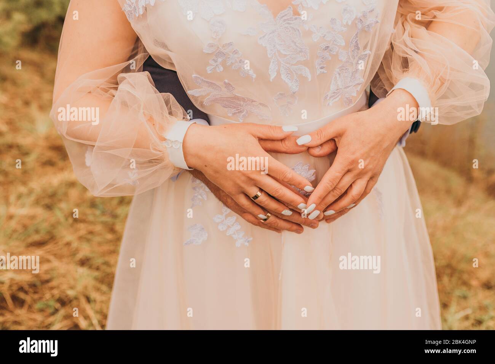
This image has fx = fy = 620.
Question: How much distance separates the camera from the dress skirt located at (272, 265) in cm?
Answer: 91.0

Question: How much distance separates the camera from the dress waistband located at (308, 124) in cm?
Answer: 84.7

